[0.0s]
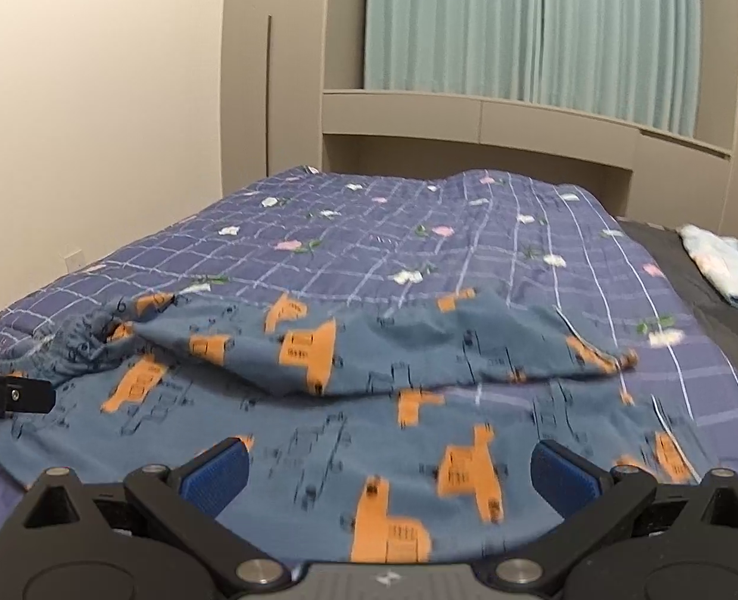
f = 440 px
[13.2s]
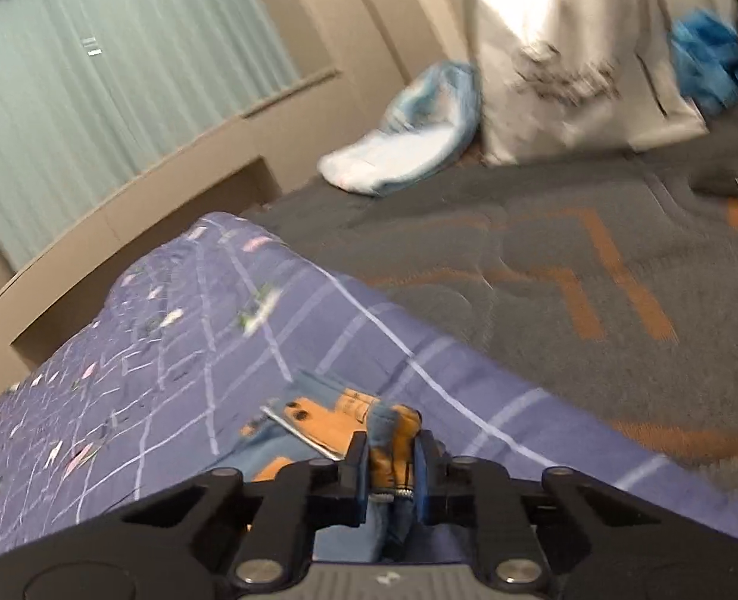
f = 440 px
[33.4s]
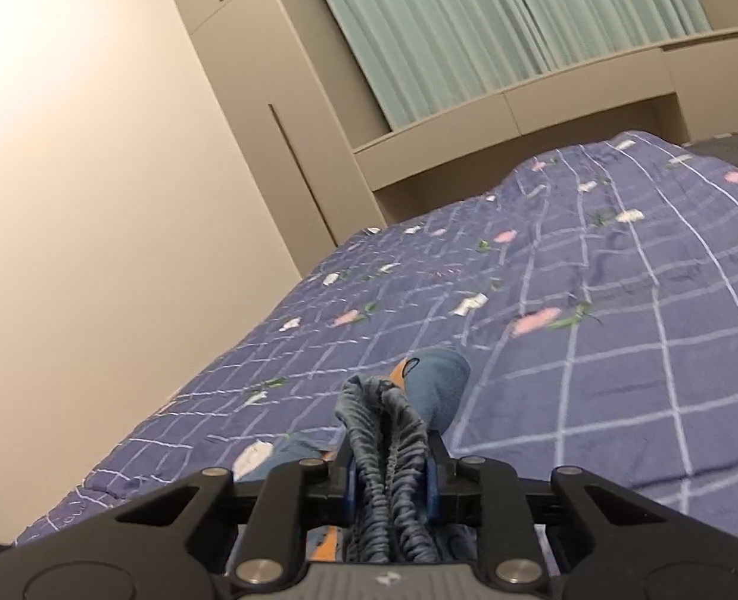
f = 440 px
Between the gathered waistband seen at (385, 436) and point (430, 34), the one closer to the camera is the gathered waistband seen at (385, 436).
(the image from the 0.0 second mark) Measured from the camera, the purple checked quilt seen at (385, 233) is 80.2 cm away.
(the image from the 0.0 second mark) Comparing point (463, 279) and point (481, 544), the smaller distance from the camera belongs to point (481, 544).
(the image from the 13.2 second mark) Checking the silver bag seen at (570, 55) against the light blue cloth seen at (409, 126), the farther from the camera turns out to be the light blue cloth.
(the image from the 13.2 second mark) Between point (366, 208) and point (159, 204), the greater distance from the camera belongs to point (159, 204).
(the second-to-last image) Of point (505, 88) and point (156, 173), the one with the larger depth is point (156, 173).
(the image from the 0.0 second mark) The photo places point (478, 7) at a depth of 184.5 cm.
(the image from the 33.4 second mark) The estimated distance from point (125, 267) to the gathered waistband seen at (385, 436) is 160.2 cm.
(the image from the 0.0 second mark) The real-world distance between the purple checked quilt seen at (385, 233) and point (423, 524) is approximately 62.8 cm.
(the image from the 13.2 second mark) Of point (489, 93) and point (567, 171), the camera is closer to point (567, 171).
